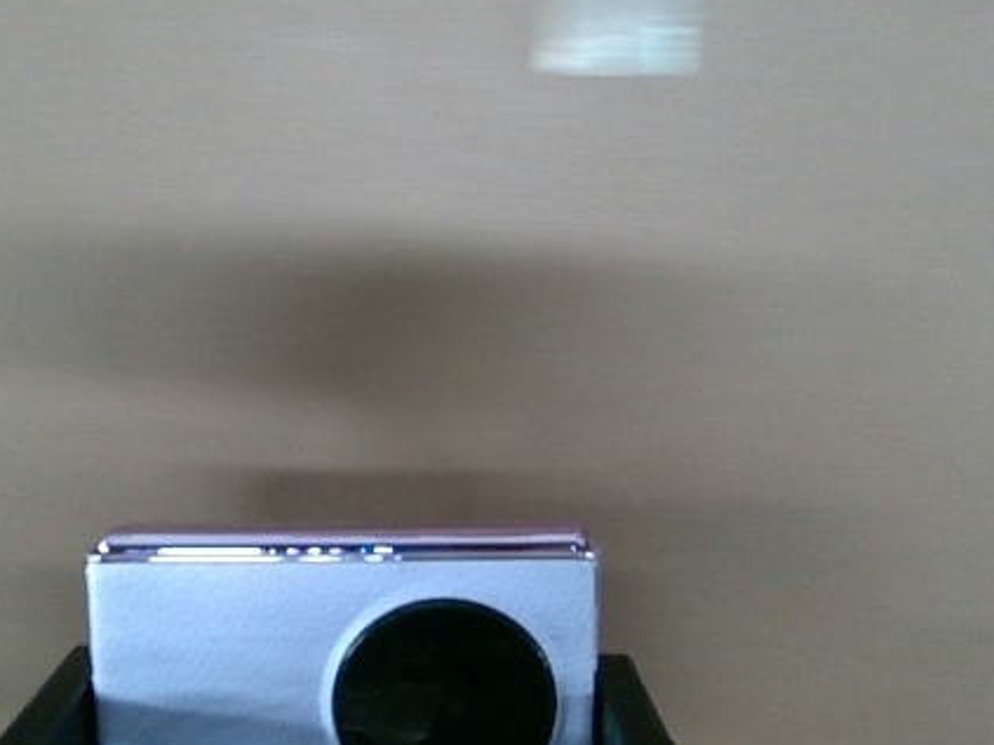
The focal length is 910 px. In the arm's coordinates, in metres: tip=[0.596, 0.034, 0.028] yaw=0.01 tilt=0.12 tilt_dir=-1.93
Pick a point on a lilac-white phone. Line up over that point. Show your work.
Lilac-white phone: pixel (346, 670)
Where the gripper would land: (352, 681)
Offset right in the image ≈ 0.003 m
Offset up in the image ≈ 0.022 m
Image right, in the arm's axes = (cos(yaw), sin(yaw)) = (cos(0.01), sin(0.01)) = (1.000, 0.010)
Image up, in the arm's axes = (-sin(yaw), cos(yaw)) = (-0.010, 1.000)
Move = offset right × image right + offset up × image up = 0.003 × (1.000, 0.010) + 0.022 × (-0.010, 1.000) = (0.003, 0.022) m
Target = tip + move = (0.596, 0.034) + (0.003, 0.022) = (0.599, 0.056) m
Length of the move = √(0.003² + 0.022²) = 0.022 m
Lined up already (within 0.02 m)? 0.022 ≥ 0.02, so no
